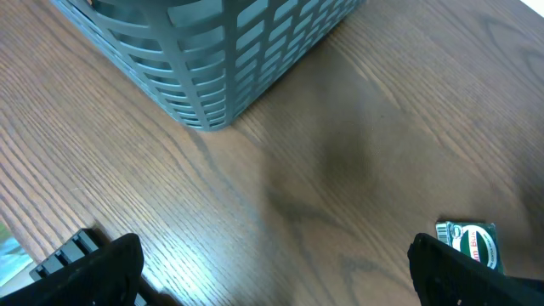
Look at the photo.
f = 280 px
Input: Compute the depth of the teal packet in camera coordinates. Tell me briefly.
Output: Around 329 mm.
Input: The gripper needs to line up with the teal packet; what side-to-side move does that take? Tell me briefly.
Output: Best guess: 237 mm right.
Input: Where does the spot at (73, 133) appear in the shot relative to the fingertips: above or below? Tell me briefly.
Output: The spot at (73, 133) appears above the fingertips in the shot.
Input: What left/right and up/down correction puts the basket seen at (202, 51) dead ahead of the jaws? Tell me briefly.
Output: 41 mm left and 55 mm up.
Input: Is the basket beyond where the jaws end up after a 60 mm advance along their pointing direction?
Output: Yes.
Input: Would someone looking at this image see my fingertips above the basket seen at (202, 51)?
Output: No.
